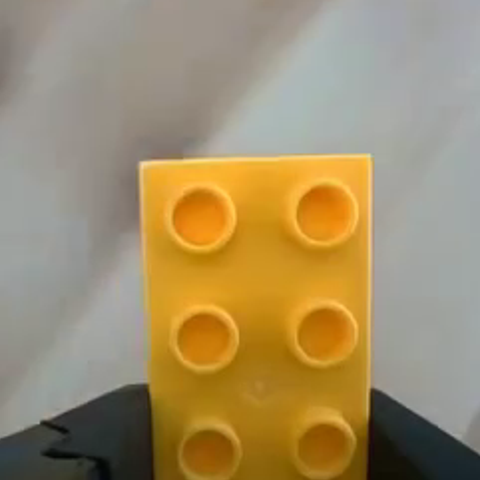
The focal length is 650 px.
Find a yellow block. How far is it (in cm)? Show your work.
Pixel: (255, 222)
Opposite edges: (149, 376), (368, 368)
Apparent size = √((368 - 149)² + (376 - 368)²) = 219 px
Physical size ≈ 3.2 cm
Depth = focal length · physical size / apparent size = 650 · 3.2 / 219 = 9.5 cm
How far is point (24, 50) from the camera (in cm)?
16.1
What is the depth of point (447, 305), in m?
0.163
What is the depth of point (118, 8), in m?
0.164
